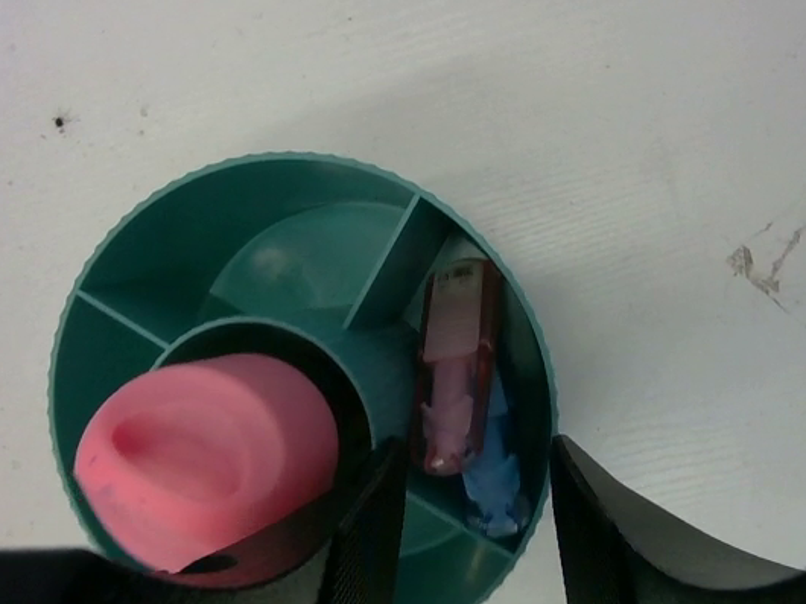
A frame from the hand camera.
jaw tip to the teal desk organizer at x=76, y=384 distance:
0.12 meters
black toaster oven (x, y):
not found
